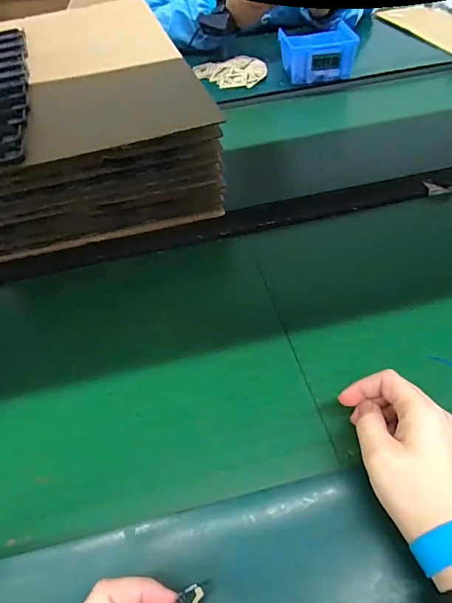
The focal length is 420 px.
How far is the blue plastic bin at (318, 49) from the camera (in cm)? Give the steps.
Endpoints: (280, 54), (359, 43)
True span: about 15.0 cm
Span in pixels = sqrt((359 - 280)^2 + (54 - 43)^2) = 80 px
Depth = focal length * true span / span in pixels = 420 * 15.0 / 80 = 78.8 cm
